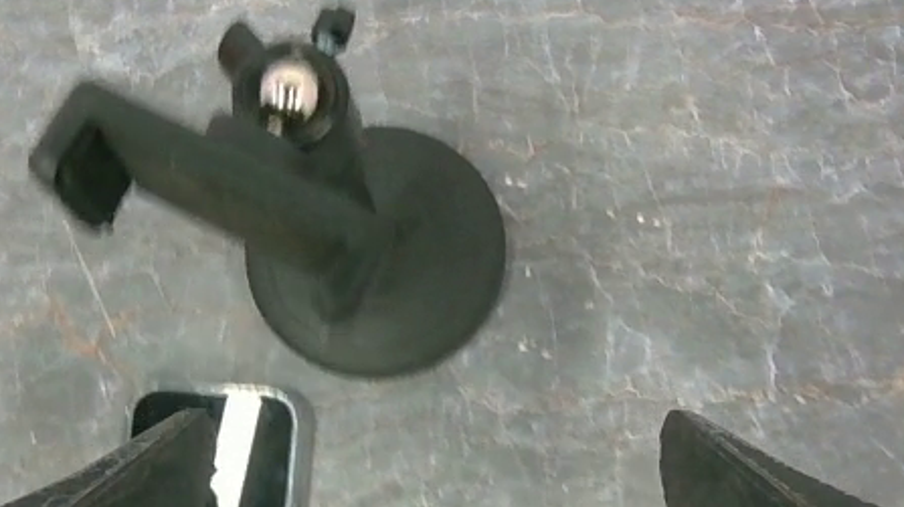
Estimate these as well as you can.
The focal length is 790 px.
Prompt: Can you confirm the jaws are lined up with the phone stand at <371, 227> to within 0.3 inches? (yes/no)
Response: no

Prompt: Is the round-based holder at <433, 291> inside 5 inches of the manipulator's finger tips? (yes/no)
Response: no

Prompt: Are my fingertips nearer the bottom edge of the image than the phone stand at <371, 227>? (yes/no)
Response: Yes.

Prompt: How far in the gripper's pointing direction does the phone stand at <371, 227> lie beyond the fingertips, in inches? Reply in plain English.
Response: Projected onto the approach axis, the distance from the fingertips to the phone stand at <371, 227> comes to 1.6 inches.

